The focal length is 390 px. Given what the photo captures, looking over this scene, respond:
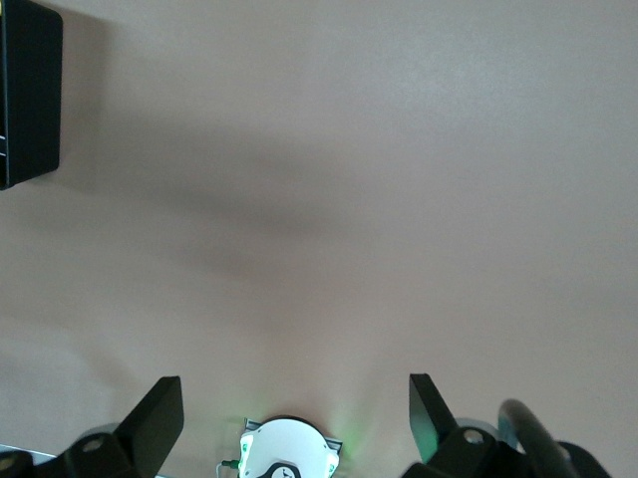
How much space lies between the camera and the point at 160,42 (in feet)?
1.71

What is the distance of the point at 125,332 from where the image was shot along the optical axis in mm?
691

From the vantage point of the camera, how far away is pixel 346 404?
69.1cm

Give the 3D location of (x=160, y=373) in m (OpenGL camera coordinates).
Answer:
(-0.299, -0.249, -0.714)

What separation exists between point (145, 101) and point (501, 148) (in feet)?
1.66

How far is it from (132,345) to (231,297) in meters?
0.23

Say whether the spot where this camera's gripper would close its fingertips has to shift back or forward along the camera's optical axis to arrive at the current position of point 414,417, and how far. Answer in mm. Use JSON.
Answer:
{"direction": "back", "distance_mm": 25}

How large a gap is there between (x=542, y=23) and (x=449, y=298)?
15.25 inches

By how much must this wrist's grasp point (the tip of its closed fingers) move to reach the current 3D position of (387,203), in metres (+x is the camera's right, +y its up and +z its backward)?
(0.107, 0.114, -0.399)

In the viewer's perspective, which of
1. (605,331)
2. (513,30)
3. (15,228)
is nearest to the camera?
(513,30)

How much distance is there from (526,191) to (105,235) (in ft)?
2.14

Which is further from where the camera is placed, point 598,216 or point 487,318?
point 487,318

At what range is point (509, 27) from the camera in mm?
473

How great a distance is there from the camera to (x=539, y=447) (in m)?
0.10

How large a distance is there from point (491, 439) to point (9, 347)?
2.992 feet

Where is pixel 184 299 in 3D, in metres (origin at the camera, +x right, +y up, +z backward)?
(-0.232, -0.100, -0.654)

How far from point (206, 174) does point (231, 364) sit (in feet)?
1.12

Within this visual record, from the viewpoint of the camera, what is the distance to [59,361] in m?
0.73

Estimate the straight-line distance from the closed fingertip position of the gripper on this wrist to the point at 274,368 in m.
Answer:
0.55

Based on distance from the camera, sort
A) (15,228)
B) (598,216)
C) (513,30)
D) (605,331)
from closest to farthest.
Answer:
(513,30), (598,216), (605,331), (15,228)

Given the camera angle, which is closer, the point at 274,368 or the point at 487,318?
the point at 487,318

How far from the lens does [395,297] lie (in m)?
0.61

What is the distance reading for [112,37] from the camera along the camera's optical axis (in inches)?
20.72

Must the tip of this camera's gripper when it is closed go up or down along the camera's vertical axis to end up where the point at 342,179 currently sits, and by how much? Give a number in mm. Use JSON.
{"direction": "up", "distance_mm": 148}

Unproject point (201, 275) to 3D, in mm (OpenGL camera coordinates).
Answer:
(-197, -57, -635)

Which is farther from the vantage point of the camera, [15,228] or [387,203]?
[15,228]

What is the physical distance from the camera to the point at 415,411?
0.469 feet
